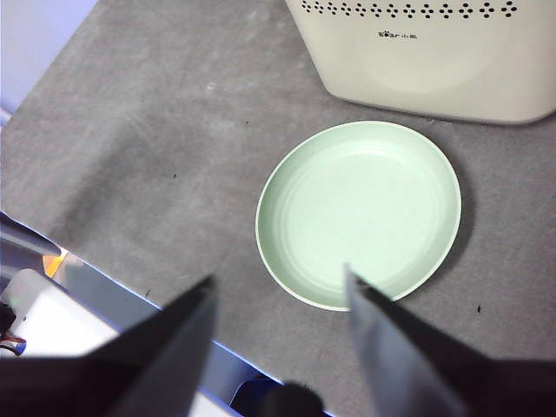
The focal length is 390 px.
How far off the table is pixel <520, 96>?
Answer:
5.6 centimetres
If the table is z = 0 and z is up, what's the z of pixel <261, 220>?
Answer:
2.4 centimetres
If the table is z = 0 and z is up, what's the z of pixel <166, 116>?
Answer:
0.0 centimetres
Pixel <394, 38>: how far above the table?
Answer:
11.8 centimetres
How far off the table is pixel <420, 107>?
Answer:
2.7 centimetres
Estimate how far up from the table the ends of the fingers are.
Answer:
23.6 centimetres
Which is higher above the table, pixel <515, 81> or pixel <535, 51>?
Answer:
Pixel <535, 51>
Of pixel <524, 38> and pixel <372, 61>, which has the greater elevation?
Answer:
Pixel <524, 38>
